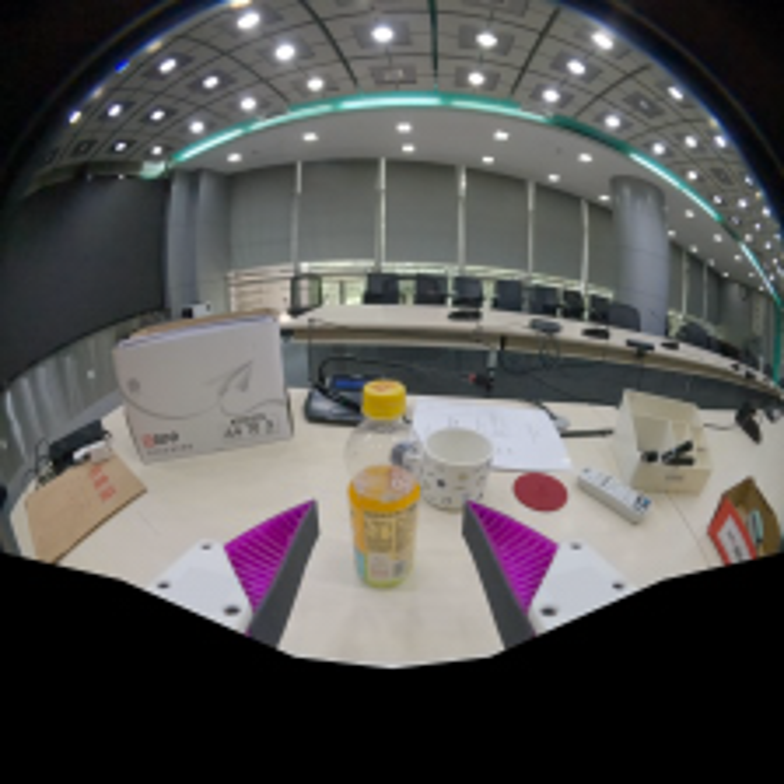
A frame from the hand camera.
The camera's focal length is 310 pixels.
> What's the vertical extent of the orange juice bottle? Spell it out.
Eight inches
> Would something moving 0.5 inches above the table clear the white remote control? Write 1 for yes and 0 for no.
0
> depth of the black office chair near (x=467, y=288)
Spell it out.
One hundred eighty-three inches
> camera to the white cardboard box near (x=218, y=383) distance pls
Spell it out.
Seventeen inches
